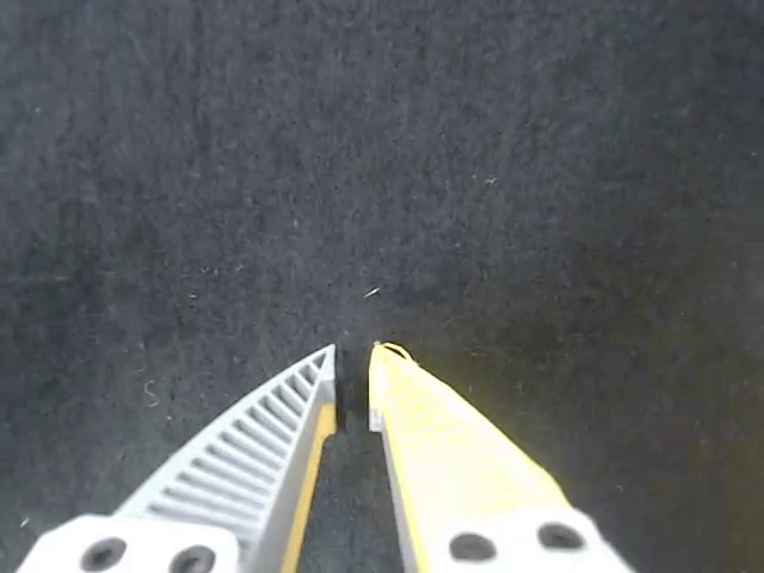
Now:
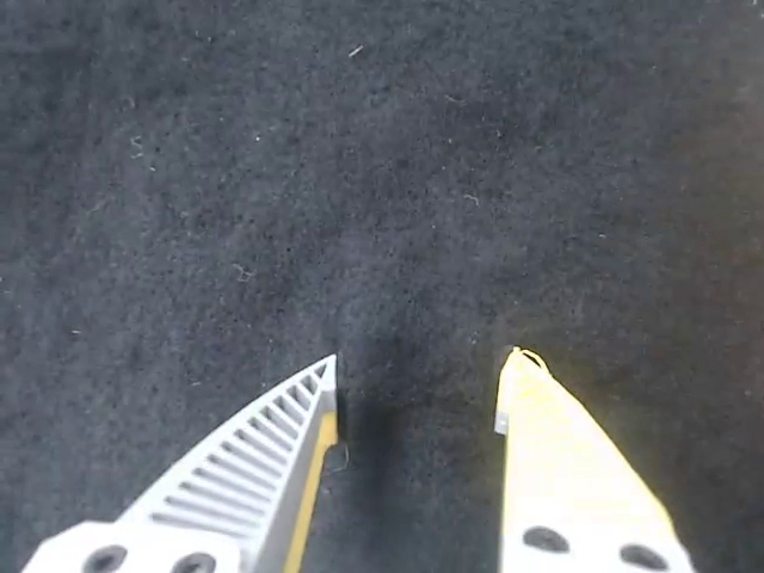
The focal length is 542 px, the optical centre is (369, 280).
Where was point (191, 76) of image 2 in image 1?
[202, 317]
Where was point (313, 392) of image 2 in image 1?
on the gripper
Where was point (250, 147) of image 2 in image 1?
hidden
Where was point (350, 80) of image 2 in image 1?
[367, 323]
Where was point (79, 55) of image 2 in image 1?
[82, 291]
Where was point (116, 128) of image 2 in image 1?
[128, 371]
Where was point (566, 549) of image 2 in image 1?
on the gripper
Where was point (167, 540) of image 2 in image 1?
on the gripper
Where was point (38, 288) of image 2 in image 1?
hidden
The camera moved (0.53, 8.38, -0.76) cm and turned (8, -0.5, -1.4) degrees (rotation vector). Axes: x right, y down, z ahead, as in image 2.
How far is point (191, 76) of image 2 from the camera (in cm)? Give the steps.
Match in image 1: (202, 317)
Lens distortion: small
With the camera's turn undone = (202, 317) rotated by (-8, 0.5, 1.4) degrees = (202, 390)
Disparity in y = 390 - 76 = 314 px
Pixels from centre = 390 - 280 = 110 px
Depth = (focal length * move down - pixels from centre * move ahead) / disparity = (542 * 8.38 - 110 * (-0.76)) / 314 = (4541.96 - (-83.6)) / 314 = 4625.56 / 314 = 14.7 cm
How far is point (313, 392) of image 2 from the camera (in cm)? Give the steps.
Match in image 1: it moves with the camera, so can't triangulate
Depth: about 11.4 cm
